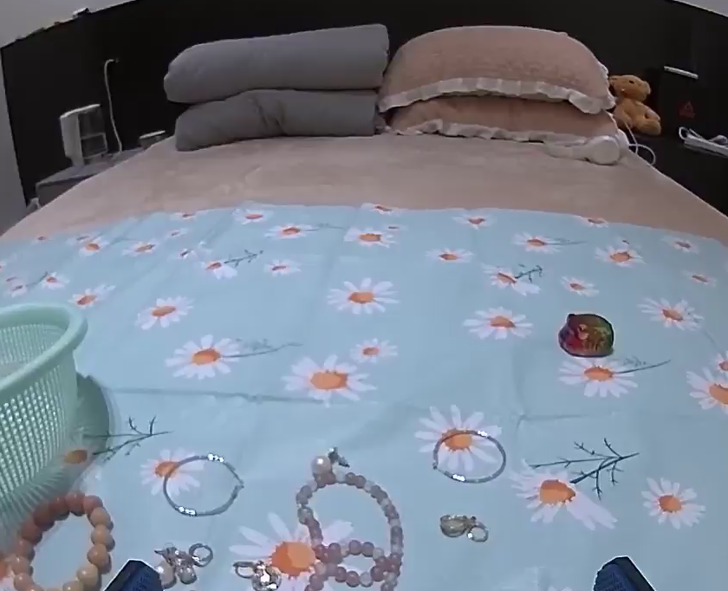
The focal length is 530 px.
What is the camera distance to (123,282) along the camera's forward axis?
552mm

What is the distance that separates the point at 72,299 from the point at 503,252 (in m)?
0.48

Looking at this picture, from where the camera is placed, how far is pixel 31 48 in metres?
1.79

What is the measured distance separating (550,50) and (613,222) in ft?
2.99

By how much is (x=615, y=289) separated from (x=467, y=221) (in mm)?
235

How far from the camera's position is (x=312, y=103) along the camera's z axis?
1.43m

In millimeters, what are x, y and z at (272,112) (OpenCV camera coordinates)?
(-252, -526, 1435)

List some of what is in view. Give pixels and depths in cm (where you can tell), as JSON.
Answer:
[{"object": "pink bead necklace", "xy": [352, 558]}, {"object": "orange bead bracelet", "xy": [66, 551]}, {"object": "iridescent brooch", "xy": [588, 334], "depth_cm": 39.4}]

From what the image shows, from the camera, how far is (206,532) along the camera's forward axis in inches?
9.81

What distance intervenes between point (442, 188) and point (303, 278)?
0.42m

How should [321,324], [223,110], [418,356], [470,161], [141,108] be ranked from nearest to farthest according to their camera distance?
[418,356]
[321,324]
[470,161]
[223,110]
[141,108]

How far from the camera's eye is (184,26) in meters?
1.73

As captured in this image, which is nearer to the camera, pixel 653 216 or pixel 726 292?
pixel 726 292

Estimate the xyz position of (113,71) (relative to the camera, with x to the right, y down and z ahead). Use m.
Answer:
(-0.953, -0.926, 1.796)

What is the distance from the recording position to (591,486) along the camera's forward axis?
0.885ft

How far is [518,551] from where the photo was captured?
0.23 meters

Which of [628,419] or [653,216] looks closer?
[628,419]

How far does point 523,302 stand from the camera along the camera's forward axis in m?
0.47
